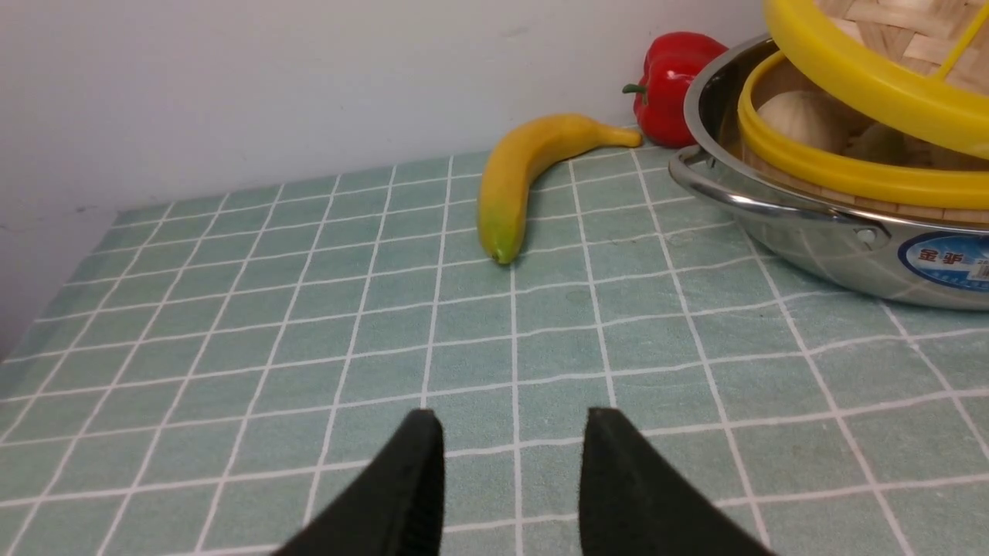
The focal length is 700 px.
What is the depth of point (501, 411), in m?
0.33
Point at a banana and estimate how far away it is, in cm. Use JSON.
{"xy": [554, 137], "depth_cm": 50.1}
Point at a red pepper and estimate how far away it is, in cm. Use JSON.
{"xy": [684, 51], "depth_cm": 48.2}
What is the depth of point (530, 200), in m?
0.48
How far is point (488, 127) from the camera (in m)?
0.55
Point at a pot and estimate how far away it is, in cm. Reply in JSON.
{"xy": [894, 257], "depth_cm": 31.1}
